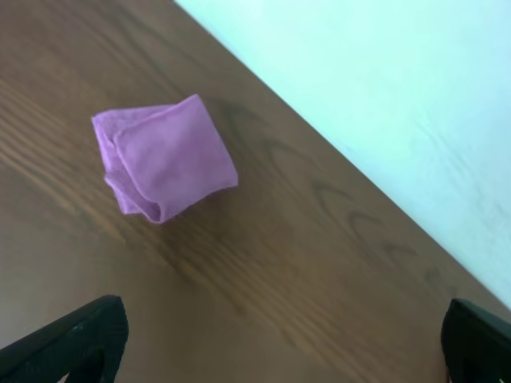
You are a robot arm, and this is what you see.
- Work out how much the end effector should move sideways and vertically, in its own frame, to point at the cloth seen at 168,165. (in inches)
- Move the gripper 5 inches left and 3 inches down.
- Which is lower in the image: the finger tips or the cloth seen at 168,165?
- The finger tips are lower in the image.
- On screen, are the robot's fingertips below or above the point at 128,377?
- The robot's fingertips appear above the point at 128,377 in the frame.
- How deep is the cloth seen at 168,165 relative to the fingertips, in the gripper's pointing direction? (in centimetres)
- Looks like 32 centimetres.
